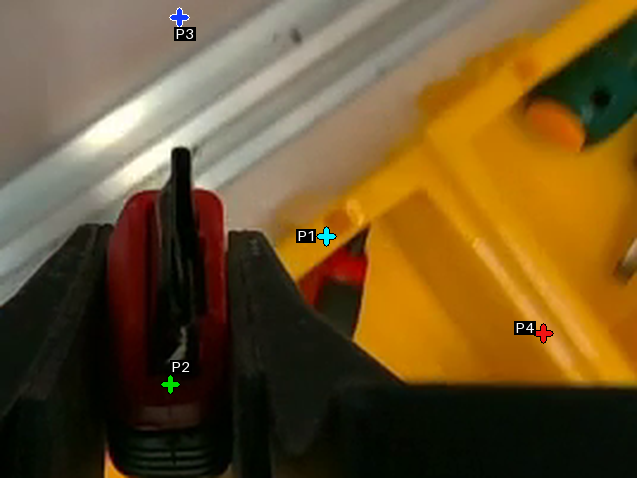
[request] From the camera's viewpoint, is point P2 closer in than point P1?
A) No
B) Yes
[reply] B
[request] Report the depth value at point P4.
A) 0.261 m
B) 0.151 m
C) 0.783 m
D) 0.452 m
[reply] A
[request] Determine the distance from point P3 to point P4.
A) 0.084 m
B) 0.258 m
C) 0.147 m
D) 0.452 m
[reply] C
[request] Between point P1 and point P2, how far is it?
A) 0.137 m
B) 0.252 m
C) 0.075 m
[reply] A
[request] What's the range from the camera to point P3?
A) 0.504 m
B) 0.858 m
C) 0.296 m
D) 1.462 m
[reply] C
